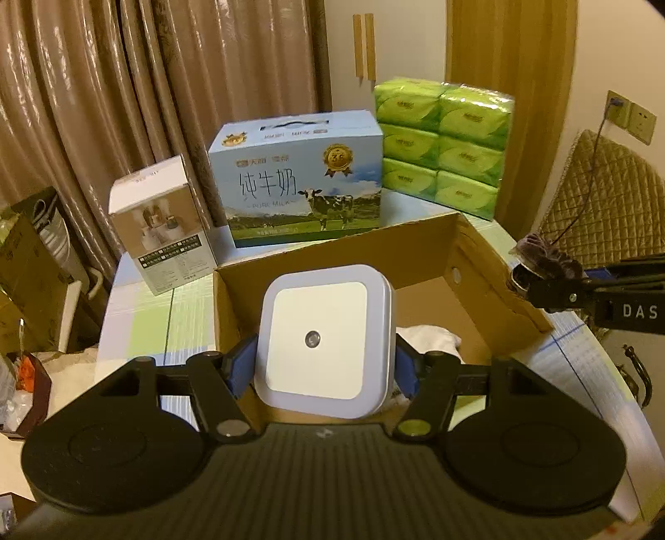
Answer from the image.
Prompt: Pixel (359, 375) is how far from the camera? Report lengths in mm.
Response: Depth: 112 millimeters.

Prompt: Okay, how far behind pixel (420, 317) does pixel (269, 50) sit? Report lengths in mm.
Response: Around 618 millimeters, I think.

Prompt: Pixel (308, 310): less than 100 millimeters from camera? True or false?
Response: false

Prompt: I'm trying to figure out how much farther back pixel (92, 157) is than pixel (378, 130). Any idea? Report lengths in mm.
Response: Roughly 602 millimeters farther from the camera.

